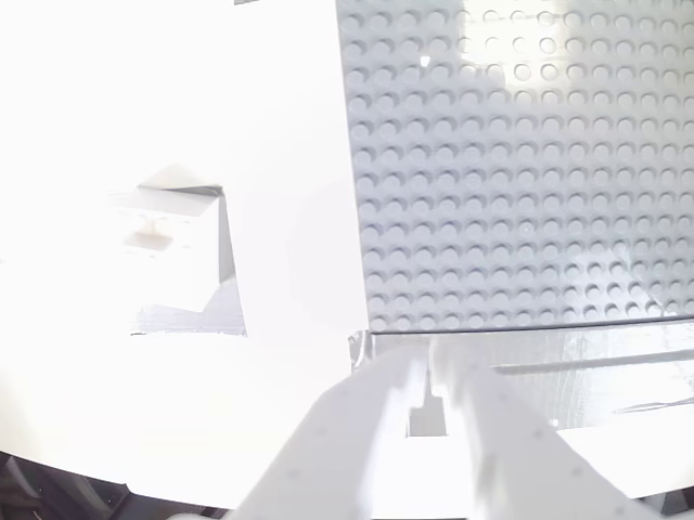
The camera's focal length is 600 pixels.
What's the distance to the spot at pixel (646, 467) from the camera position? Use cm. A rough figure will do.
22 cm
What's the distance to the spot at pixel (595, 72) from the camera position? Use cm. A rough figure will do.
16 cm
What's the distance to the spot at pixel (573, 184) from the camera position? Use cm. A rough figure will do.
17 cm
